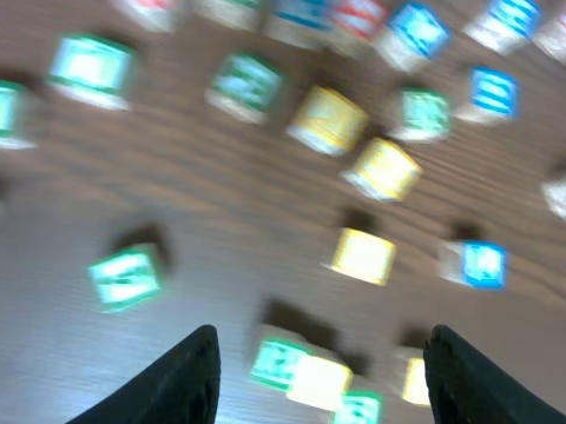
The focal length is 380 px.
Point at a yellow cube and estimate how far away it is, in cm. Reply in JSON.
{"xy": [329, 124], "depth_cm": 25.1}
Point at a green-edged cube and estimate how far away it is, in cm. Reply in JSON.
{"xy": [124, 275], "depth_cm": 21.6}
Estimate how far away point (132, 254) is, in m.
0.22
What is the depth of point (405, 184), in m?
0.30
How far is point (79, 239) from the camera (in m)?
0.24
